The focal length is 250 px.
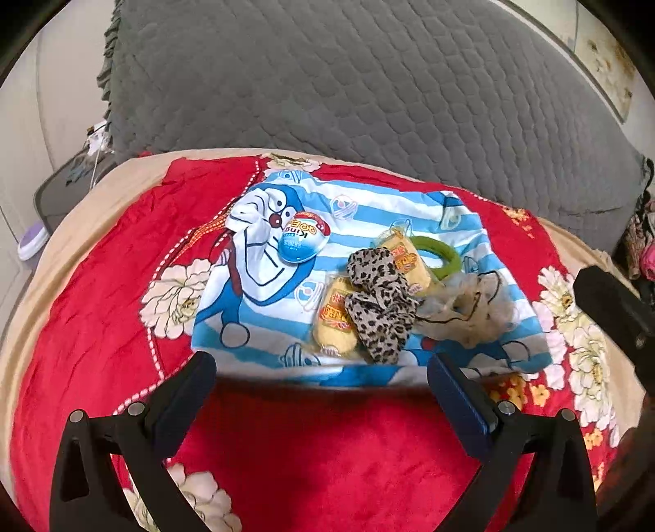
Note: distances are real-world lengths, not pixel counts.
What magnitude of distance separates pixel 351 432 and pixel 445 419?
90 millimetres

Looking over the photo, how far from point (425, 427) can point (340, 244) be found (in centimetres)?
22.8

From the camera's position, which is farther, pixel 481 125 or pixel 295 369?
pixel 481 125

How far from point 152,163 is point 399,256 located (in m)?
0.53

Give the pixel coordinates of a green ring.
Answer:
(440,258)

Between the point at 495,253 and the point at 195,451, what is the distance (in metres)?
0.45

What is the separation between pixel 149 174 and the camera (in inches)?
14.65

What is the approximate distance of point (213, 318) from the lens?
0.19 metres

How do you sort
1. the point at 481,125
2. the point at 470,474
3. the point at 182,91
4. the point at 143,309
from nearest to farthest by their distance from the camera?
the point at 470,474, the point at 143,309, the point at 182,91, the point at 481,125

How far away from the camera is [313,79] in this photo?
15.34 inches

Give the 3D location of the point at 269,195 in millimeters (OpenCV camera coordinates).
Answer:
(-67, -105, 296)

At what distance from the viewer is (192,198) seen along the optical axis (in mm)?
325

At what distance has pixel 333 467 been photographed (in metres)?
0.16

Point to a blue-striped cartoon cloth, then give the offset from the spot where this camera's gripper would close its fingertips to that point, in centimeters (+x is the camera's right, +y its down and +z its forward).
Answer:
[360, 205], offset (4.8, -13.2, 18.5)

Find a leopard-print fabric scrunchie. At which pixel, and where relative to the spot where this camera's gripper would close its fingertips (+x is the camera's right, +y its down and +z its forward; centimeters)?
(381, 303), offset (4.6, -1.7, 6.6)

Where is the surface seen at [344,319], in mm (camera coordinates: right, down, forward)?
(18, 34, 216)

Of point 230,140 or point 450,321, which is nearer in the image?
point 450,321

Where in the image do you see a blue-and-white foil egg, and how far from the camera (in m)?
[303, 242], 0.258 m

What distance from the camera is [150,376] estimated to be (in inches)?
6.69

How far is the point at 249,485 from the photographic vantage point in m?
0.14

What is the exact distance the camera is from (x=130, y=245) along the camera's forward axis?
25.2 cm

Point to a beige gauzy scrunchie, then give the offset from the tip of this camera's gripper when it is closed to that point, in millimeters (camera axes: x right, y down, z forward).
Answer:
[471, 311], offset (139, -6, 77)
